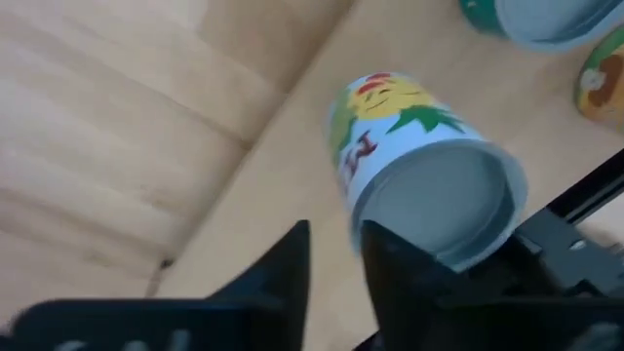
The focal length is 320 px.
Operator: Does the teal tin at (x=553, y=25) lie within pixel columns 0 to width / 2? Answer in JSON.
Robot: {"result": "no"}
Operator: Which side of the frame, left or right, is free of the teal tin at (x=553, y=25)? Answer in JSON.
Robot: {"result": "left"}
